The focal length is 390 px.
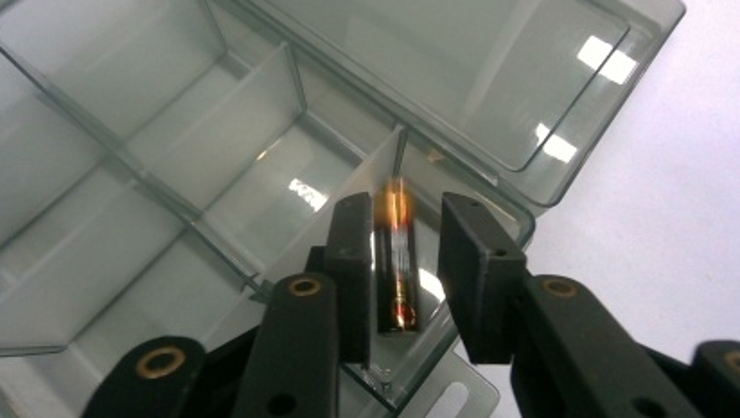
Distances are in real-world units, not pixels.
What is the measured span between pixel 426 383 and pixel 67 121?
0.15m

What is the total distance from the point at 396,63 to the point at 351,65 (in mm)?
20

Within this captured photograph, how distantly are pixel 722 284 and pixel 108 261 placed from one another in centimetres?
21.9

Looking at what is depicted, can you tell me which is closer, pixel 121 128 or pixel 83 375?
pixel 83 375

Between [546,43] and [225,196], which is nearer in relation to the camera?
[225,196]

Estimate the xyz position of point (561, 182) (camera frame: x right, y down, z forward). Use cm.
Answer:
(7.7, -1.1, 15.7)

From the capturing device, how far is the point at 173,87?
0.17 metres

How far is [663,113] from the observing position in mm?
168

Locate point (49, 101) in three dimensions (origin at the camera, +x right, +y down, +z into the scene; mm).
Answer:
(-105, -35, 127)

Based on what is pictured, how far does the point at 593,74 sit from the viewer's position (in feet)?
0.56

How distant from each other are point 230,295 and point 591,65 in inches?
7.07

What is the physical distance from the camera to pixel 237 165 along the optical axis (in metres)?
0.15

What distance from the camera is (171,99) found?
16.8 cm

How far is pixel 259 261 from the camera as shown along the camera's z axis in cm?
14.7

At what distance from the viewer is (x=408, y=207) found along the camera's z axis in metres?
0.15

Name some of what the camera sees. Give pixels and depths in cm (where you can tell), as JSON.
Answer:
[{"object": "battery", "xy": [396, 264], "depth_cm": 12.6}, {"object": "hinged clear lid", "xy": [457, 76]}]

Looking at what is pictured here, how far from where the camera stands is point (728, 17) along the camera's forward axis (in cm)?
18.2
